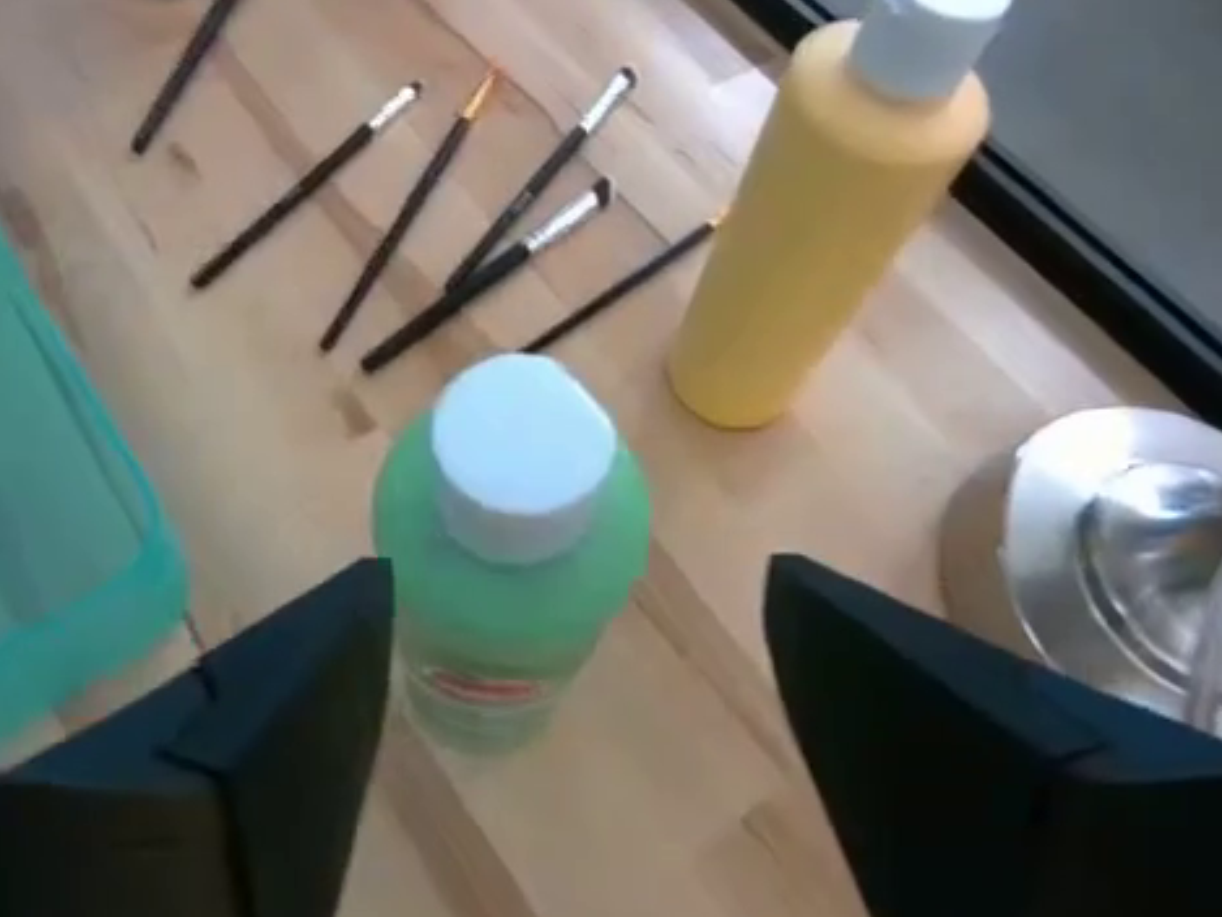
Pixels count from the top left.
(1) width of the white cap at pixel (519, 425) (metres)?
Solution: The white cap at pixel (519, 425): about 0.025 m.
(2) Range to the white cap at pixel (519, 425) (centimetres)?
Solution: I'd say 12.4 cm.
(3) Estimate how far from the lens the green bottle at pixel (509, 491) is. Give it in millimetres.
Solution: Depth: 119 mm.
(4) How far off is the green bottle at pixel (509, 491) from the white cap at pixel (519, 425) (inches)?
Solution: Straight line: 0.4 in.
